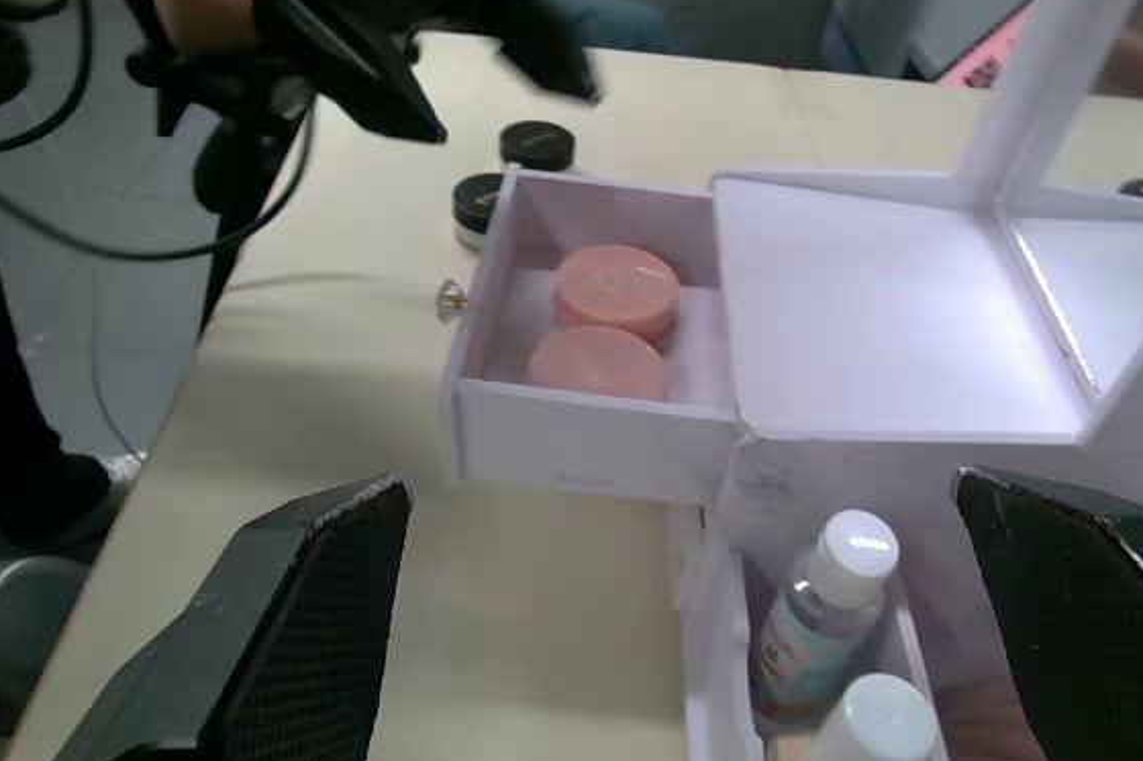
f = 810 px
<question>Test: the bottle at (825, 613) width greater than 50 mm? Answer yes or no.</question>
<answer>no</answer>
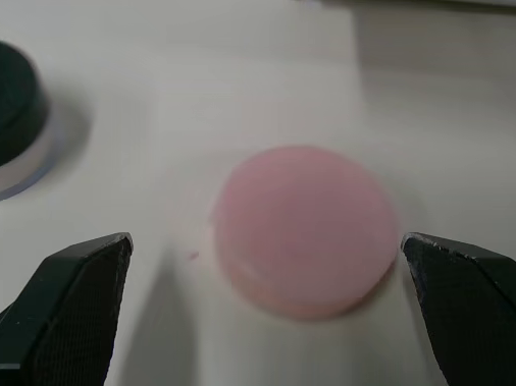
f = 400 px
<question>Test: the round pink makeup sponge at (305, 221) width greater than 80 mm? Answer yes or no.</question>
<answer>no</answer>
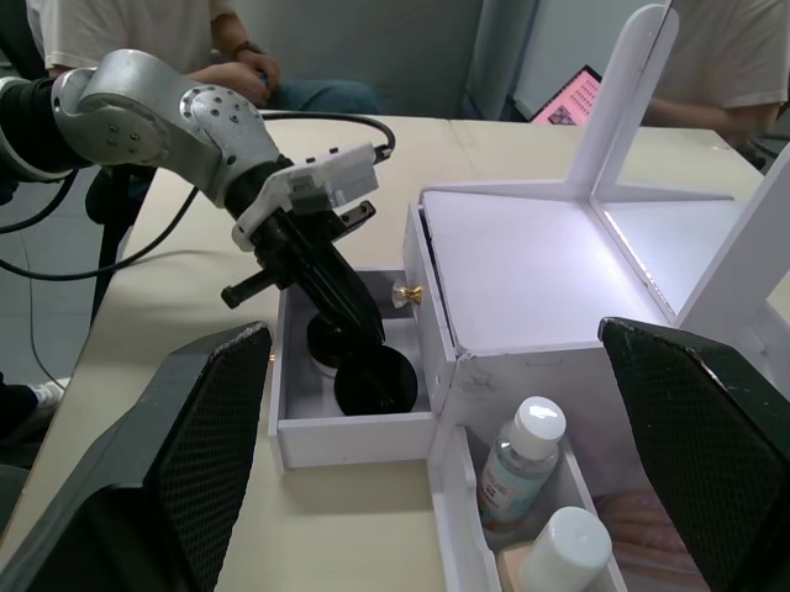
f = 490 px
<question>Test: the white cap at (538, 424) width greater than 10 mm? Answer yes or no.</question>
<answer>yes</answer>
